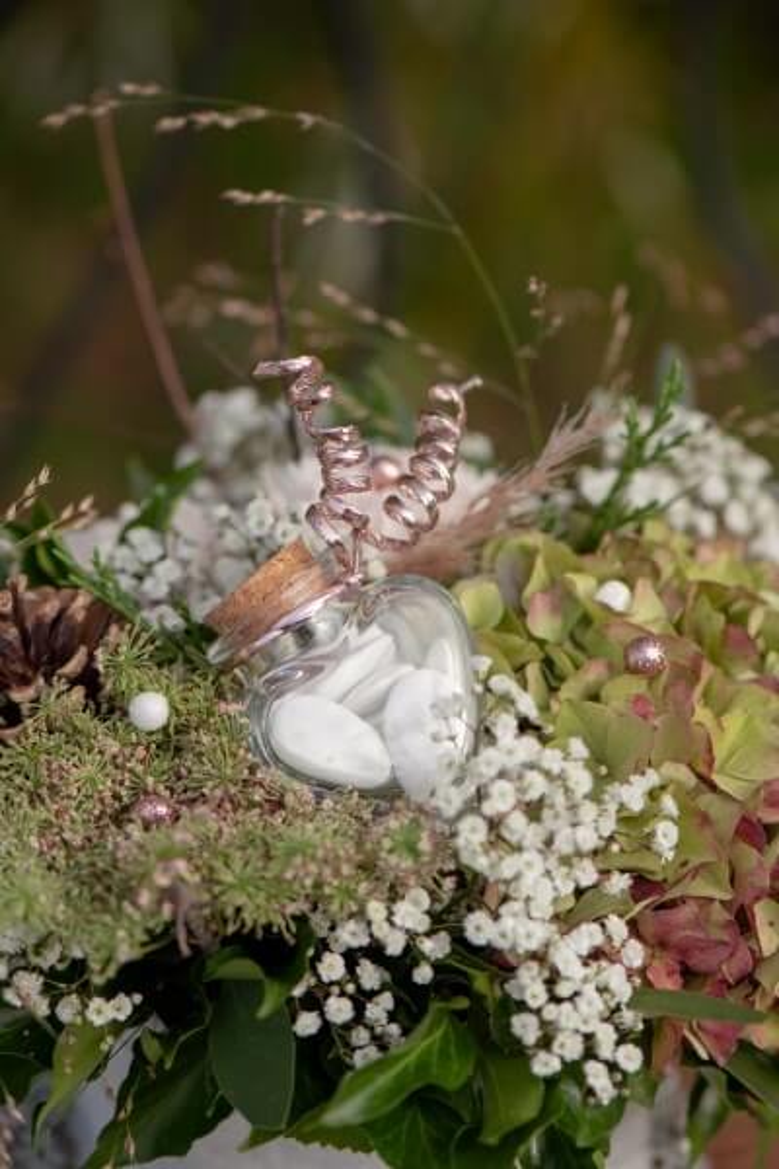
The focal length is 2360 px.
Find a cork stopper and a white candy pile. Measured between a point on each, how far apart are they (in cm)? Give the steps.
Cork stopper: pixel (269, 597), depth ≈ 56.8 cm
White candy pile: pixel (376, 714), depth ≈ 57.5 cm
Gap in the image plane ≈ 3.8 cm
Depth gap = 57.5 − 56.8 = 0.7 cm
Distance = √(gap in the image plane² + depth gap²) = √(3.8² + 0.7²) = 3.9 cm
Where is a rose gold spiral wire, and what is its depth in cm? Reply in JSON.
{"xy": [359, 470], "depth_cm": 57.5}
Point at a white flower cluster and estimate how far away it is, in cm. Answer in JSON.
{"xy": [544, 879], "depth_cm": 54.7}
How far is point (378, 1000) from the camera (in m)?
0.56
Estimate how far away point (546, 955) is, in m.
0.56
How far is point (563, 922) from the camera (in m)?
0.56
